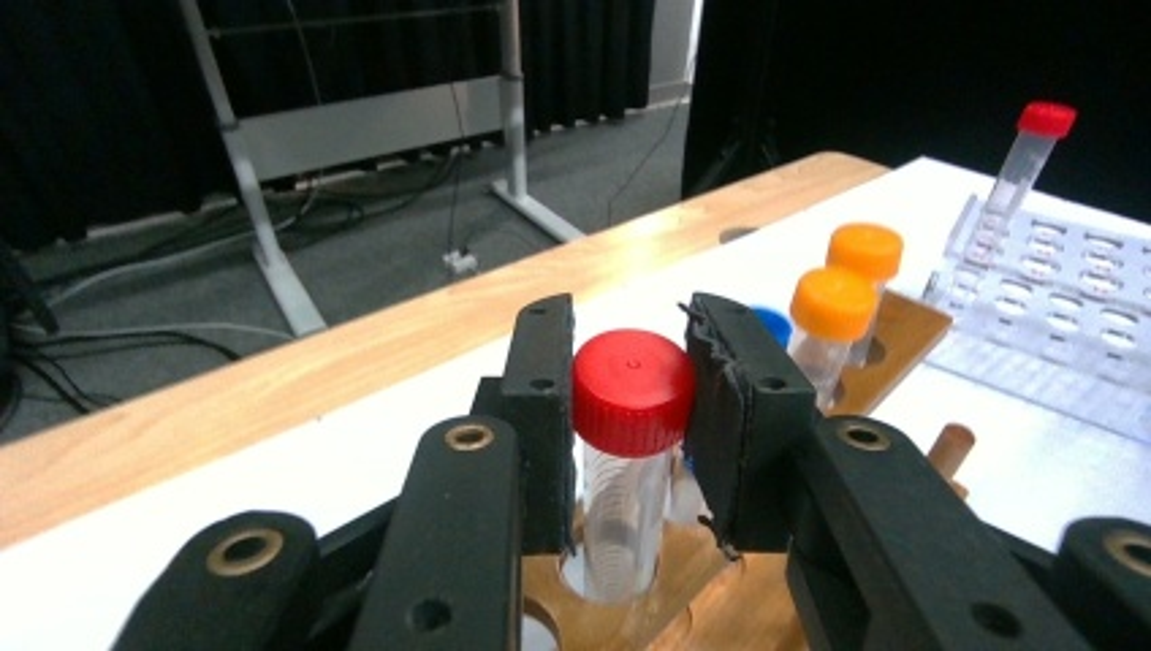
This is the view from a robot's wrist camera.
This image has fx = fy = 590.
Q1. The orange cap located at (837, 299) width?
A1. 1.9 centimeters

